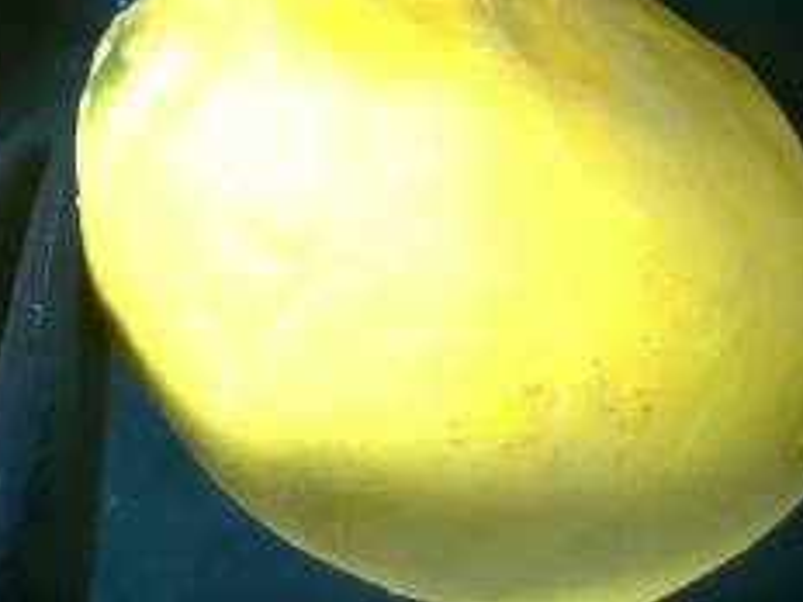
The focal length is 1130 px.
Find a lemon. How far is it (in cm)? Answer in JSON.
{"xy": [472, 302], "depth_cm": 8.6}
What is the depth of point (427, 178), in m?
0.09
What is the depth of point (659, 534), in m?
0.10
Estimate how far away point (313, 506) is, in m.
0.10
